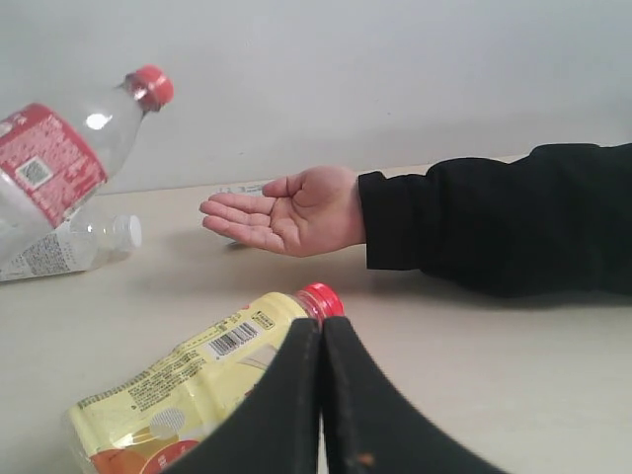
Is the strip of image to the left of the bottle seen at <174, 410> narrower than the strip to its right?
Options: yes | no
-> yes
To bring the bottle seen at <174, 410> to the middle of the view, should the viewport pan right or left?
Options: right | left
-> left
